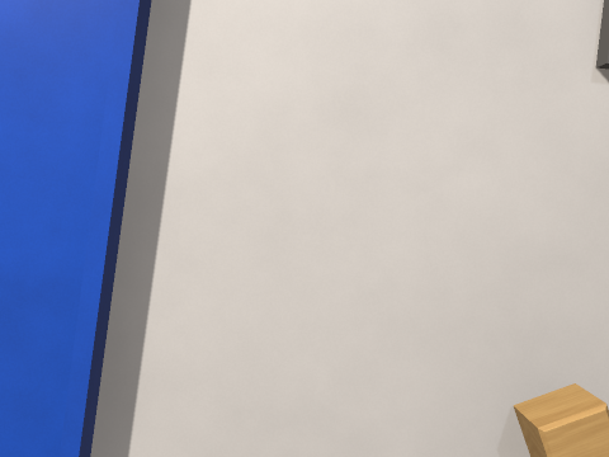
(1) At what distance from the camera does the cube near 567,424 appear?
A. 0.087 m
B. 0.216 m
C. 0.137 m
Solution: B
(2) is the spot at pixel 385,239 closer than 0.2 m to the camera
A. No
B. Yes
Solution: A
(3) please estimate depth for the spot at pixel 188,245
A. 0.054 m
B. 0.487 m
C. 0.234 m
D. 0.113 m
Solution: C
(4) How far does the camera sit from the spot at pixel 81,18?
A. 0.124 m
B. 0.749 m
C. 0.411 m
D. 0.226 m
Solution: D
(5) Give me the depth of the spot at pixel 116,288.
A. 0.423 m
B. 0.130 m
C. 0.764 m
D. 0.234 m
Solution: D
